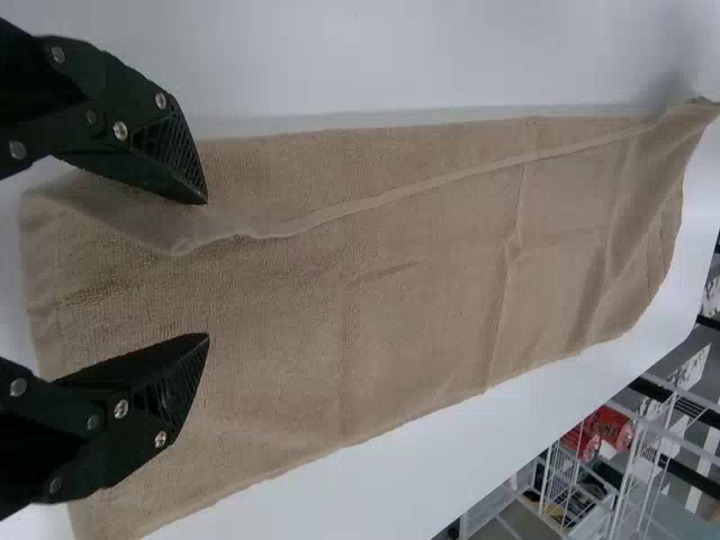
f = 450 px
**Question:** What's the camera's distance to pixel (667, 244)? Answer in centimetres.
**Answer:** 65.9 cm

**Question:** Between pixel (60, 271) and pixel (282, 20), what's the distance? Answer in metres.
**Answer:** 0.187 m

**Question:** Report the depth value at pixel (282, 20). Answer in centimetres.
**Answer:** 26.1 cm

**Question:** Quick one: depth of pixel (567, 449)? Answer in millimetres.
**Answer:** 1674 mm

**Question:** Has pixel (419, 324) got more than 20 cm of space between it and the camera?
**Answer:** Yes

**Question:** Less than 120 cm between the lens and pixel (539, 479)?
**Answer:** No

